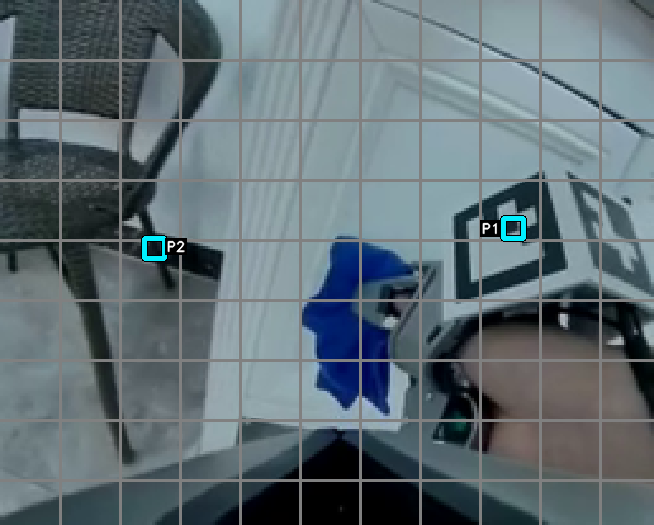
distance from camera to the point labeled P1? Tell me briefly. Roughly 14.3 centimeters.
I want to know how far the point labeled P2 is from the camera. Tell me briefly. Maybe 79.8 centimeters.
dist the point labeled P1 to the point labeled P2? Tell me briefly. About 81.2 centimeters, straight-line.
